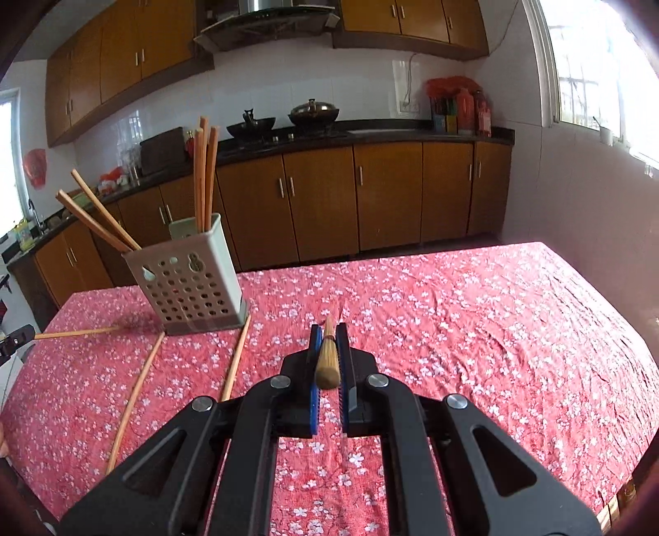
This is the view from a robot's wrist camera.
Input: Is the spot at x=207, y=389 located more distant from the camera compared to the spot at x=495, y=110?
Output: No
Input: Is the spot at x=372, y=113 located more distant from the camera compared to the spot at x=369, y=273?
Output: Yes
Input: Find the depth of the spot at x=389, y=70. [metres] Use a full sentence.
Output: The spot at x=389, y=70 is at a depth of 1.47 meters.
Input: Let me know the depth of the spot at x=209, y=83. [metres] Use a full sentence.
Output: The spot at x=209, y=83 is at a depth of 1.36 meters.
Input: Say how far the spot at x=209, y=83 is from the spot at x=369, y=273. [metres] Use a full sentence.
Output: The segment joining the spot at x=209, y=83 and the spot at x=369, y=273 has a length of 1.93 meters.
Input: Need depth of the spot at x=282, y=126 from the camera. [metres] Use a full sentence.
Output: In this image, the depth of the spot at x=282, y=126 is roughly 1.63 meters.
